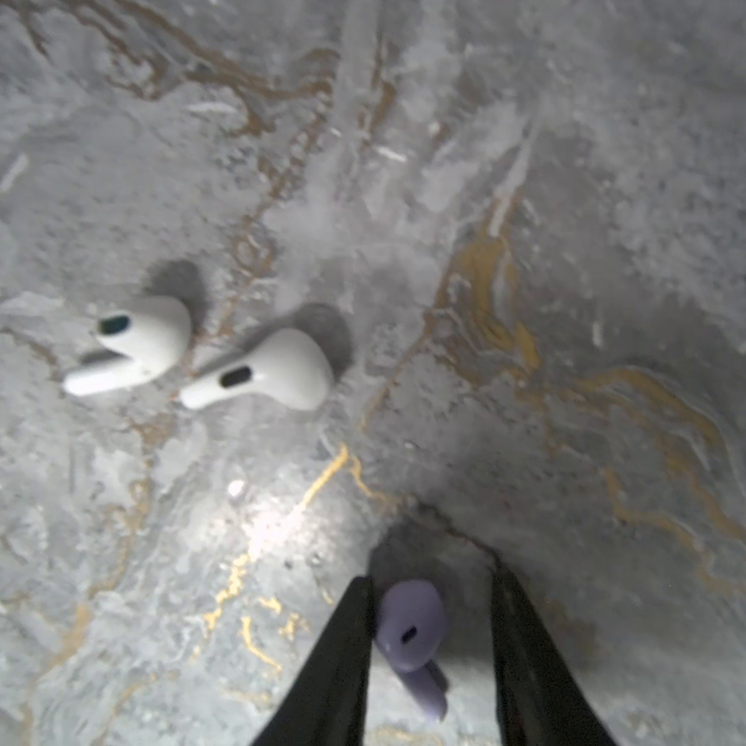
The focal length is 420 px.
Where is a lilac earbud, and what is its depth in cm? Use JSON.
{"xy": [410, 633], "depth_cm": 9.1}
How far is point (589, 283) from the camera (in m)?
0.088
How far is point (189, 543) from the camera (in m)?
0.099
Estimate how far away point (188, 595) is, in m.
0.101
